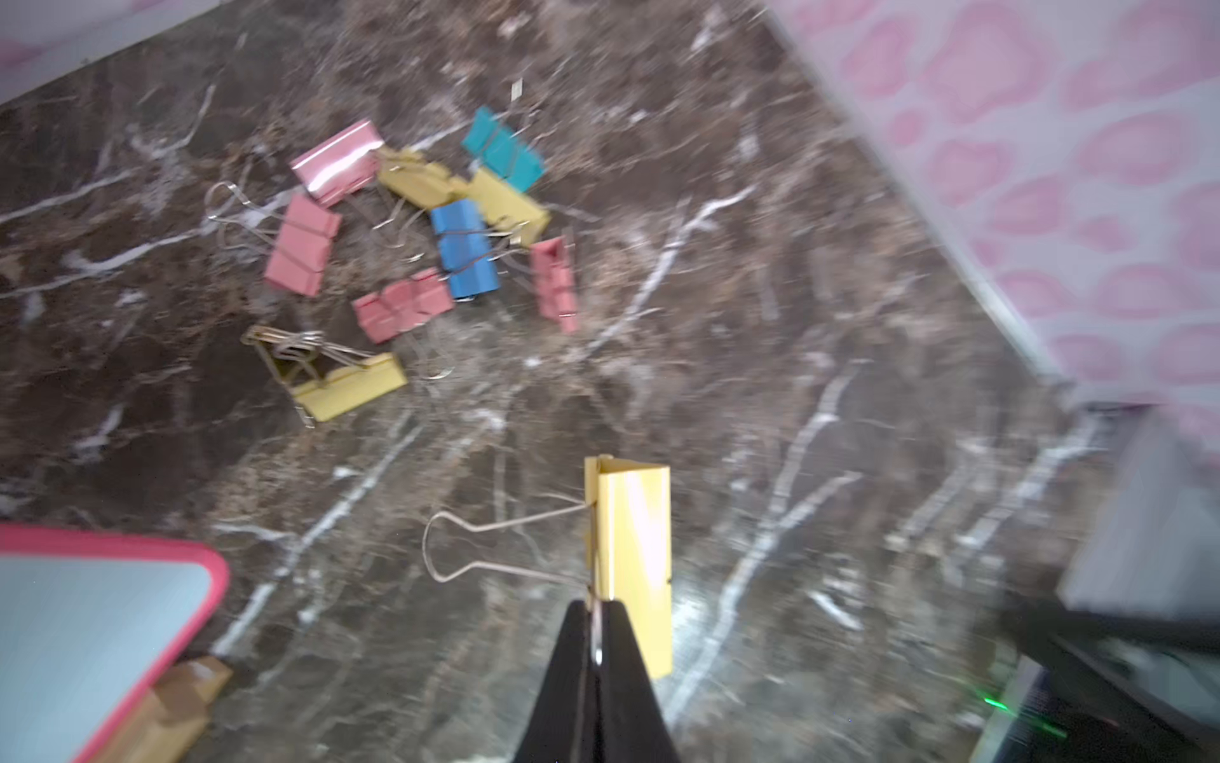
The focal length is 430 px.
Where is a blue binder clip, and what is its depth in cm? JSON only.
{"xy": [497, 149], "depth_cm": 28.0}
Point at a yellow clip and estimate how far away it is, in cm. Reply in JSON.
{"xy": [506, 208], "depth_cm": 27.3}
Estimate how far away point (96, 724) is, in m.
0.157
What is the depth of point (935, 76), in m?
0.387
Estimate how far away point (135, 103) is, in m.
0.247
